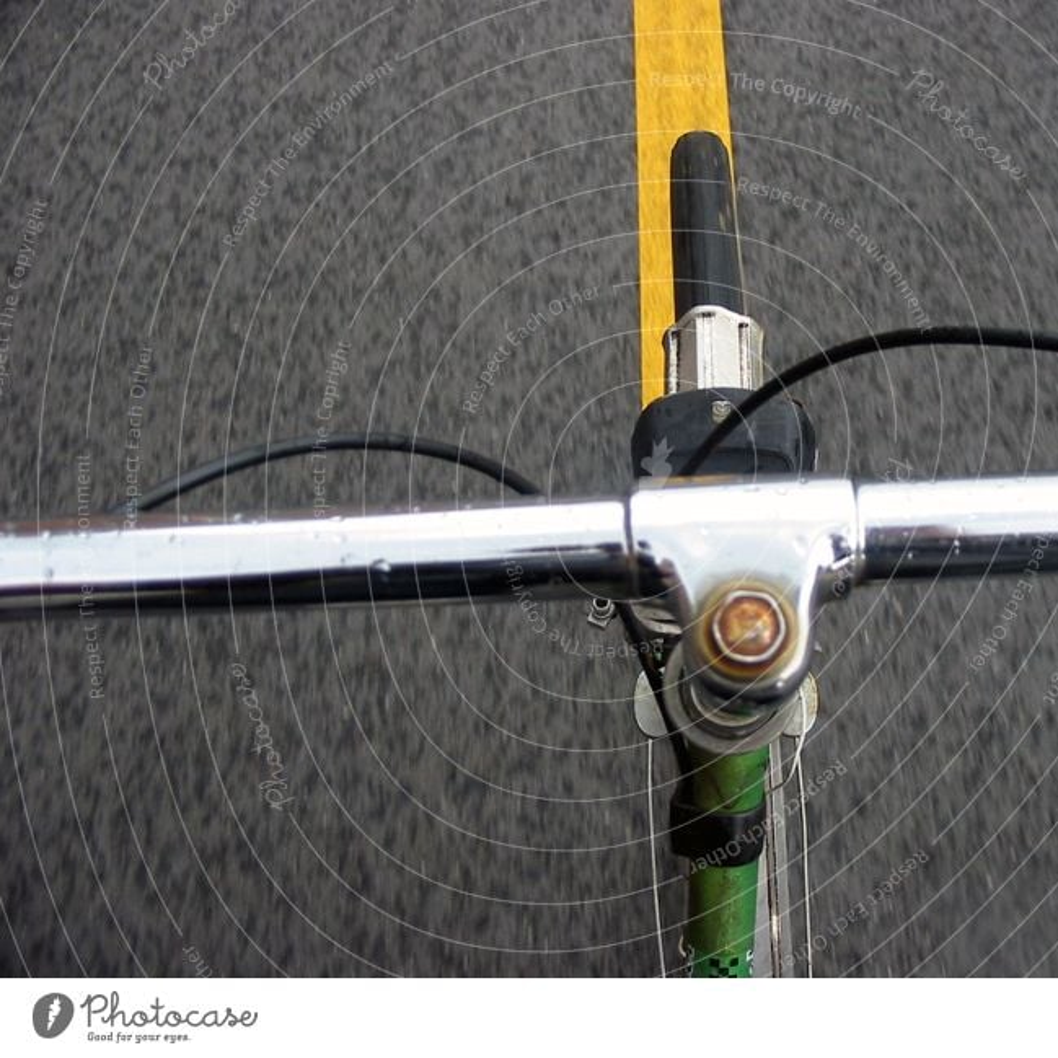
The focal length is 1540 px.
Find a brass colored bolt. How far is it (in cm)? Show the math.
Position in the image: (749, 626)
Edge pixels: (745, 589), (750, 665)
Apparent size = sqrt((750 - 745)**2 + (665 - 589)**2) = 76 px
Physical size ~ 1.8 cm
Distance = focal length * physical size / apparent size = 1540 * 1.8 / 76 = 36.5 cm
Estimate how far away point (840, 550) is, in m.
0.379
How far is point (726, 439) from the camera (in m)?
0.452
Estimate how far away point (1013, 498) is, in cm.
38.4
